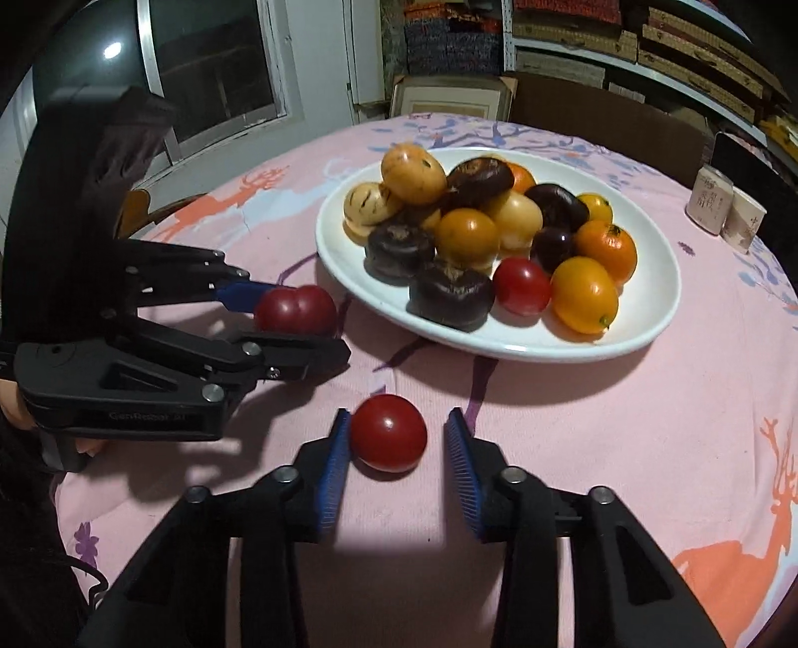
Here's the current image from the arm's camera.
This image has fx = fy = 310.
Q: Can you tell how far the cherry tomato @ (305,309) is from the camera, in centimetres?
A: Approximately 12.9 centimetres.
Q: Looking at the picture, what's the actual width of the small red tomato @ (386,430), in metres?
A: Approximately 0.028 metres.
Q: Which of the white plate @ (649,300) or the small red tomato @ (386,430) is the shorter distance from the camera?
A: The small red tomato.
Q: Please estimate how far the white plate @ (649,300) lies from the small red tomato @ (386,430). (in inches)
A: Approximately 6.6 inches.
